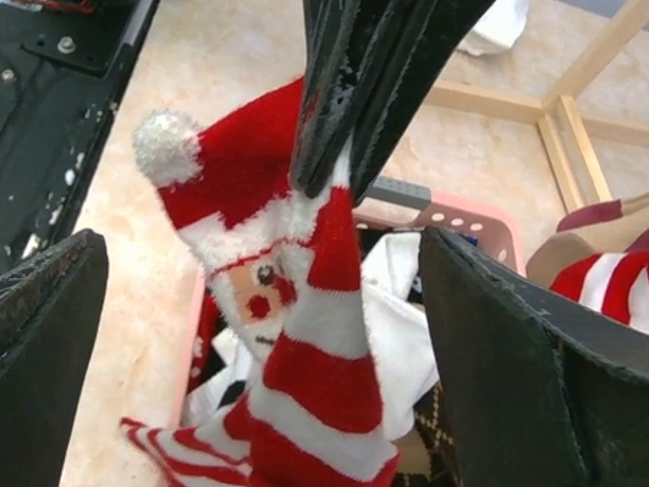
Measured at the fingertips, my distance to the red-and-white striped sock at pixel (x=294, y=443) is 4.4 cm.
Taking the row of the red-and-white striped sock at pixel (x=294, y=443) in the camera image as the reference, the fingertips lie above it.
